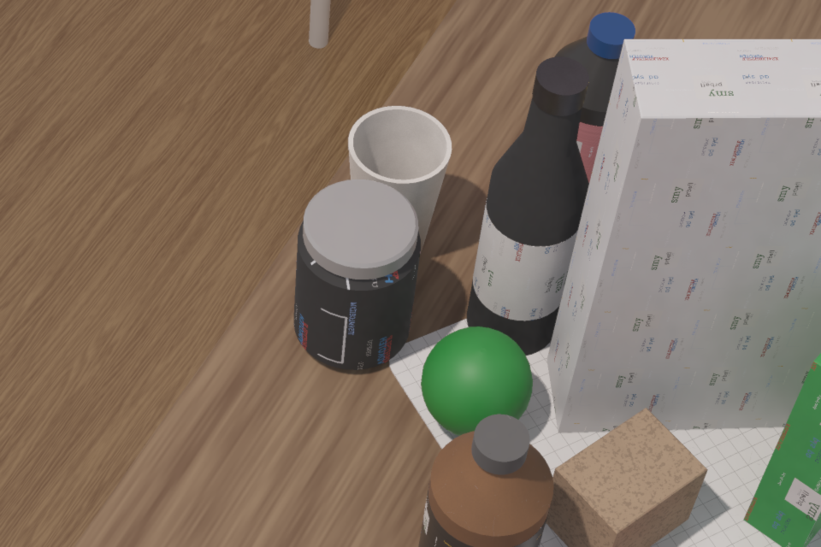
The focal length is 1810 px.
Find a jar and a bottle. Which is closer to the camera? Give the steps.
Jar: at (356, 274), depth ≈ 108.4 cm
Bottle: at (488, 489), depth ≈ 97.2 cm
Comparison: 97.2 < 108.4
Closer to the camera: bottle
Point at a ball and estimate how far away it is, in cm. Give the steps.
Location: (475, 379)
Edges: (421, 393), (528, 363)
Span in the image = √((528 - 421)² + (393 - 363)²) = 111 px
Actual span ≈ 6.8 cm
Distance from the camera = focal length × actual span / span in the image = 1810 × 6.8 / 111 = 110.9 cm
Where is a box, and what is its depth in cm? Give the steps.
Location: (625, 487)
Edges: (559, 538), (686, 447)
Span in the image = √((686 - 559)² + (538 - 447)²) = 156 px
Actual span ≈ 9.4 cm
Distance from the camera = focal length × actual span / span in the image = 1810 × 9.4 / 156 = 109.1 cm
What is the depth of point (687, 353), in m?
1.087
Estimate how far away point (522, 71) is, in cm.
134.3
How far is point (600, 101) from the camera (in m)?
1.187
